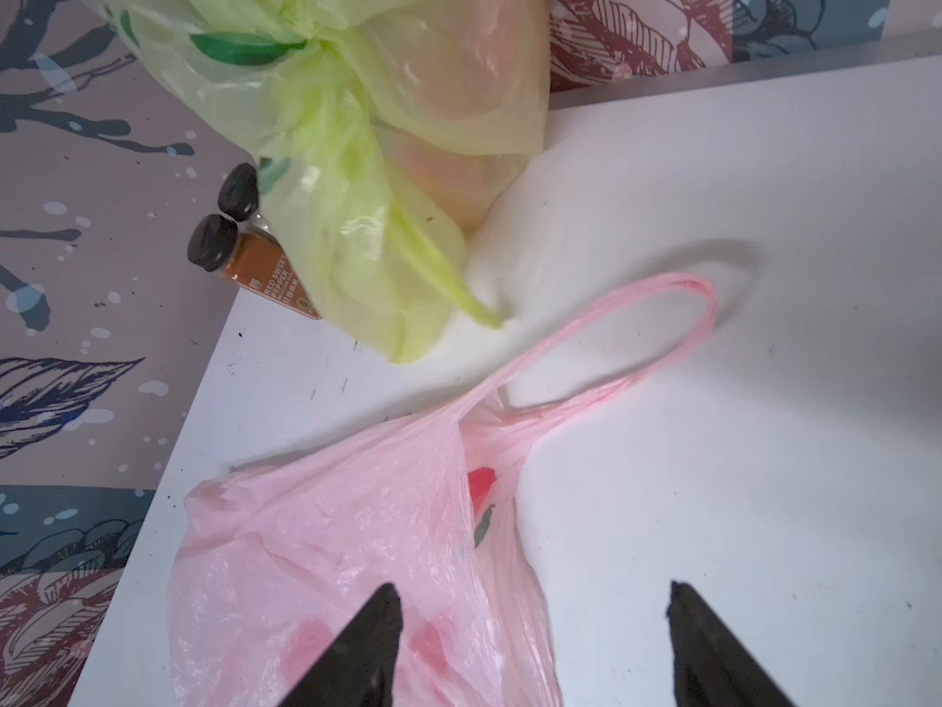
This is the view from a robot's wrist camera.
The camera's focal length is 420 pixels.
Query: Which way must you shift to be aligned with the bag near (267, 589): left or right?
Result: left
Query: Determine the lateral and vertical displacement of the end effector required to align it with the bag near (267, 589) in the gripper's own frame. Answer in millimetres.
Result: 210 millimetres left and 204 millimetres down
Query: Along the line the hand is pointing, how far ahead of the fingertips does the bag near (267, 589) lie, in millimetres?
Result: about 156 millimetres
